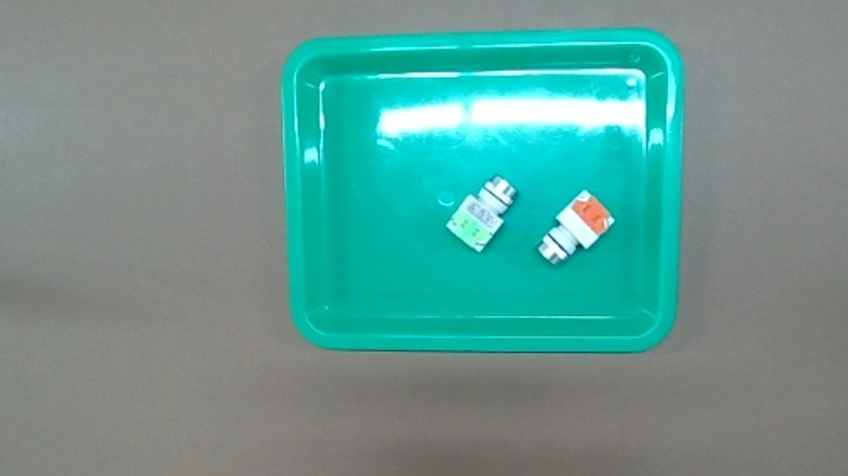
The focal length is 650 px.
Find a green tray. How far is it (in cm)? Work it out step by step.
Location: (401, 125)
Edge pixels: (286, 190), (680, 190)
Apparent size = 680 - 286 = 394 px
Physical size ≈ 32.9 cm
Distance = focal length * physical size / apparent size = 650 * 32.9 / 394 = 54.3 cm
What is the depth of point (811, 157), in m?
0.542
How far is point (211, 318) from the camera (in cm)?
60.7
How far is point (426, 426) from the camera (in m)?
0.602
